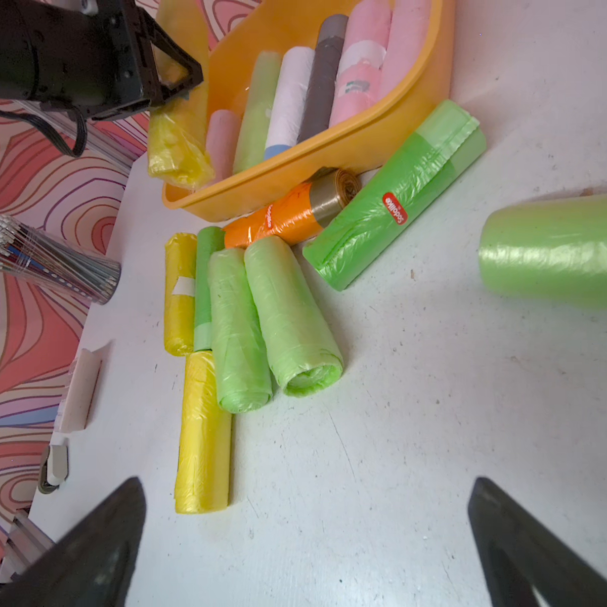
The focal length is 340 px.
Operator: Distance from the end of the fingers to the small pale green roll seen at (243,378), please.
Robot: 19.8 centimeters from the fingertips.
Operator: Is the separation between the yellow roll seen at (206,422) and the tool tip below 10 centimeters? (Y/N)
Robot: N
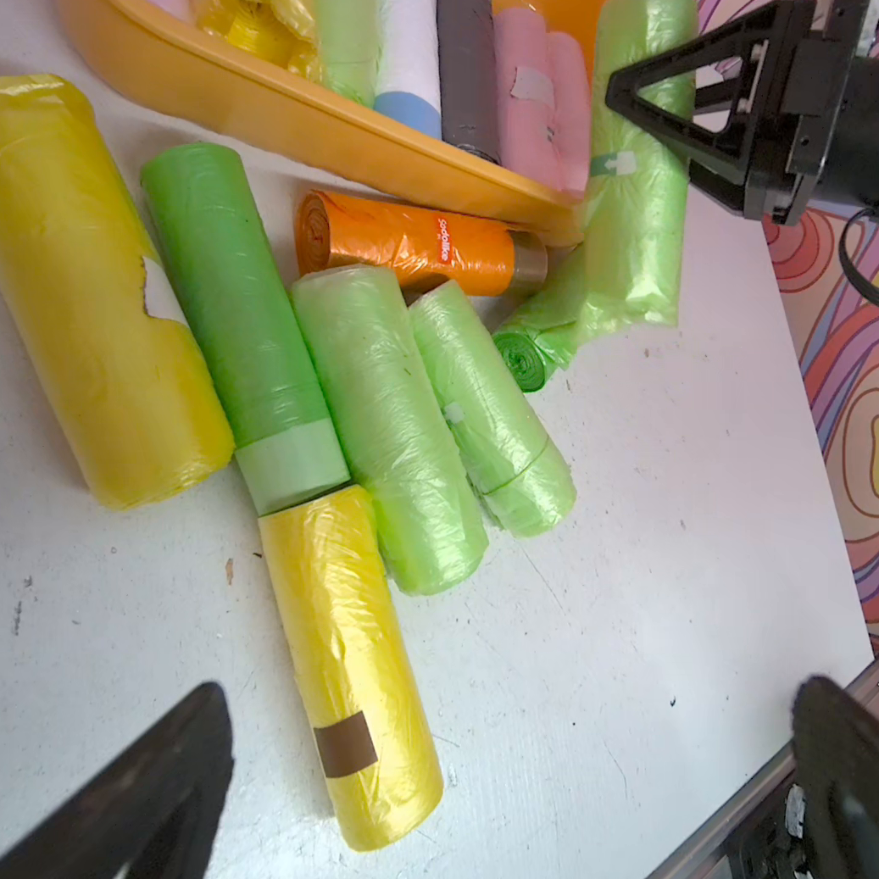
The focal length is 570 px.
Operator: Distance from the end of the fingers to the slim green roll seen at (211,230), please.
Robot: 21.6 centimeters from the fingertips.
Operator: Is the separation between the yellow roll seen at (353,672) and the tool tip below 30 centimeters? (Y/N)
Robot: Y
